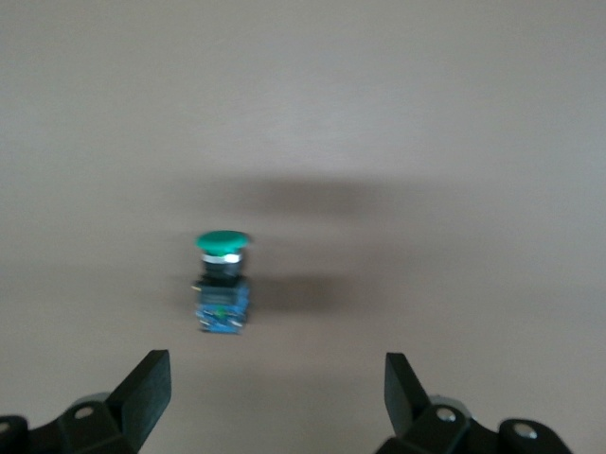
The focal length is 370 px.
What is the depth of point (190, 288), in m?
0.32
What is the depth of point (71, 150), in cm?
29.6
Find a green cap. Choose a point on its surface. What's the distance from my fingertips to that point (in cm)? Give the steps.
Where the fingertips would meet: pixel (281, 361), depth ≈ 16.4 cm
Green cap: pixel (220, 243), depth ≈ 27.7 cm
Ahead = object depth − fingertip depth = 27.7 − 16.4 = 11.3 cm
Right of the fingertips ≈ -5.4 cm
Down from the fingertips ≈ -4.8 cm
Total distance = √(ahead² + right² + down²) = √(11.3² + (-5.4)² + (-4.8)²) = 13.4 cm
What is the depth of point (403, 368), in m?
0.13
